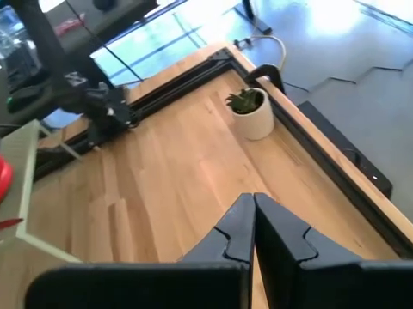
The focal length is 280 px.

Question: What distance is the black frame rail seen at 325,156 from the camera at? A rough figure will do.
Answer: ~459 mm

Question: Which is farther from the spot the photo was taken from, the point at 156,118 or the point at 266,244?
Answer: the point at 156,118

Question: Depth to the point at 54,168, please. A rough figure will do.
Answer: ~780 mm

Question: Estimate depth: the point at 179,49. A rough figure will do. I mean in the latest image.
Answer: ~2863 mm

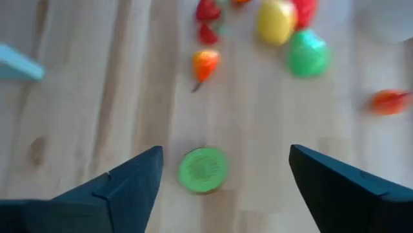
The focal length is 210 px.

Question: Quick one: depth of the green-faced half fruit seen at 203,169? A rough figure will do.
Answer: ~205 mm

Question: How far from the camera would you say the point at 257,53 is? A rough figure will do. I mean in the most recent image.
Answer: ~267 mm

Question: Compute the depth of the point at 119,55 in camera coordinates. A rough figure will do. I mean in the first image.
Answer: ~3354 mm

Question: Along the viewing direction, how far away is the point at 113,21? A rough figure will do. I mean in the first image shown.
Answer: ~939 mm

